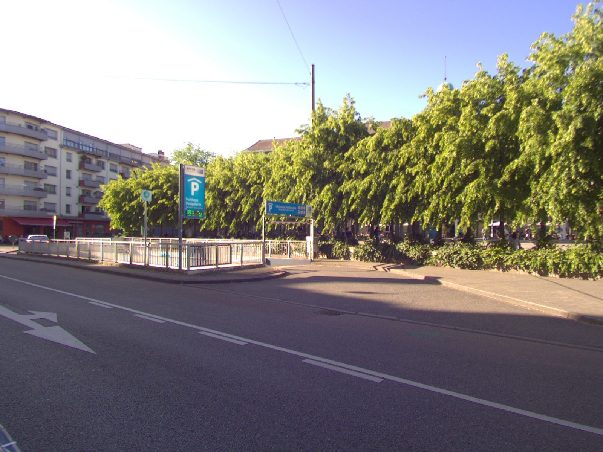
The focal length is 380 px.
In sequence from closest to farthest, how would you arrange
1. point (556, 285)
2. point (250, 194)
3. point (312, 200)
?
1. point (556, 285)
2. point (312, 200)
3. point (250, 194)

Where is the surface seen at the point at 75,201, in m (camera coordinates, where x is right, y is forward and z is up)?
(-38.20, 61.29, 3.98)

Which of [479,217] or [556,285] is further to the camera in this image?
[479,217]

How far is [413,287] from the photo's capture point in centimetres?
1105

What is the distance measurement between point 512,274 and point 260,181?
1709cm

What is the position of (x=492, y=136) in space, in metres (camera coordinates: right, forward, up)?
(6.57, 13.47, 3.02)

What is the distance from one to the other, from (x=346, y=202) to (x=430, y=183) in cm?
448

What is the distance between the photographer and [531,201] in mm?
12498

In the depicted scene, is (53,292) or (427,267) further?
(427,267)

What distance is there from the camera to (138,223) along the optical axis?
108 ft

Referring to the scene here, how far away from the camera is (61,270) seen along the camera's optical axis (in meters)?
15.8

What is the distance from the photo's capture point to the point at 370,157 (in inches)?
659

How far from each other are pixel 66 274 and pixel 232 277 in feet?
23.1

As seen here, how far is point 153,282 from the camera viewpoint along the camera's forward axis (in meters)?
12.4

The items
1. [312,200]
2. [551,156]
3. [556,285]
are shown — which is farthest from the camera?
[312,200]

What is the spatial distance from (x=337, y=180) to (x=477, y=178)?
7.78 meters

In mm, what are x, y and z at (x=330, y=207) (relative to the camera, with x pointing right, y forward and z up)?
(1469, 19543, 909)

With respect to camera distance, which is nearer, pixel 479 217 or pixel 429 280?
pixel 429 280

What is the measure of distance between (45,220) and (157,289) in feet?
187

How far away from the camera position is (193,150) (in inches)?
2202

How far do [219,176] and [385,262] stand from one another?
51.9 ft

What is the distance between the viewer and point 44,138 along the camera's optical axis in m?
53.9

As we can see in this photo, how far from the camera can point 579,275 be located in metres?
12.2
